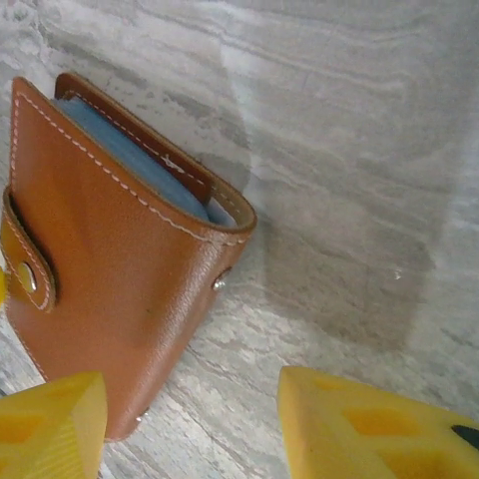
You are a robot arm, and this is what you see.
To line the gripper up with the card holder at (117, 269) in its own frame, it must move 2.3 cm up.
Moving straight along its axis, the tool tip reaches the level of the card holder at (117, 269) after 1.7 cm.
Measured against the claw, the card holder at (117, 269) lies left.
